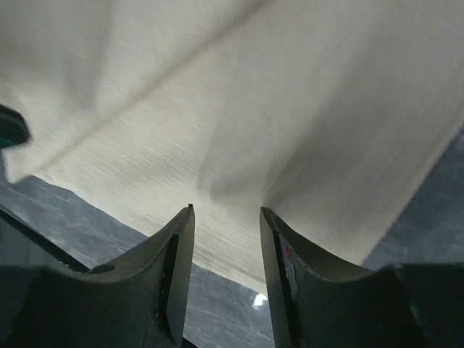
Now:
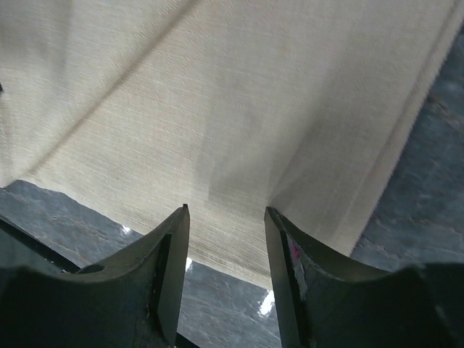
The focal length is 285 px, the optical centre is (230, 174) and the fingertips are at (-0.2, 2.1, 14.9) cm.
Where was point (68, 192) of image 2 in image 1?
[76, 191]
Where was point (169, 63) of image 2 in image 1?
[194, 84]
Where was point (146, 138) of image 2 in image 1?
[159, 149]
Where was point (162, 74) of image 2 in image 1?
[185, 93]
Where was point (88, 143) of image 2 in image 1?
[101, 148]
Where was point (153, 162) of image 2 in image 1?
[160, 174]
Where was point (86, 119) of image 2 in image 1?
[103, 126]
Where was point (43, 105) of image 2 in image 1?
[61, 111]
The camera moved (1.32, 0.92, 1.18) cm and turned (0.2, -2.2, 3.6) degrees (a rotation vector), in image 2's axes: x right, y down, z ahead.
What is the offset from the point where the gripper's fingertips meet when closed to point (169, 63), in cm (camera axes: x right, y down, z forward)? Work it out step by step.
Same point in image 1: (194, 84)
Lens distortion: small
Without the rotation = (194, 84) rotated by (-0.2, 2.2, -3.6) degrees = (200, 88)
Shift in x = 200 - 169 = 31 px
Pixels from centre = 200 - 230 = -30 px
Depth = (focal length × move right - pixels from centre × move ahead) / shift = (285 × 1.32 - (-30) × 1.18) / 31 = (376.2 - (-35.4)) / 31 = 411.6 / 31 = 13.3 cm
Right of the camera = (x - centre x) × depth / focal length = (169 - 230) × 13.3 / 285 = -2.8 cm
Down from the camera = (y - centre y) × depth / focal length = (63 - 174) × 13.3 / 285 = -5.2 cm
From the fingertips = (right, down, depth) - fingertips = (-2.8, -5.2, 13.3) - (-0.2, 2.1, 14.9) = (-2.6, -7.3, -1.6) cm
Between the fingers? no
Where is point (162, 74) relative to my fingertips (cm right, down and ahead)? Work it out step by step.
Same point in image 1: (185, 93)
Lens distortion: small
Without the rotation = (185, 93) rotated by (-0.2, 2.2, -3.6) degrees = (191, 97)
Shift in x = 191 - 162 = 29 px
Pixels from centre = 191 - 230 = -39 px
Depth = (focal length × move right - pixels from centre × move ahead) / shift = (285 × 1.32 - (-39) × 1.18) / 29 = (376.2 - (-46.02)) / 29 = 422.22 / 29 = 14.6 cm
Right of the camera = (x - centre x) × depth / focal length = (162 - 230) × 14.6 / 285 = -3.5 cm
Down from the camera = (y - centre y) × depth / focal length = (74 - 174) × 14.6 / 285 = -5.1 cm
From the fingertips = (right, down, depth) - fingertips = (-3.5, -5.1, 14.6) - (-0.2, 2.1, 14.9) = (-3.3, -7.2, -0.3) cm
Between the fingers? no
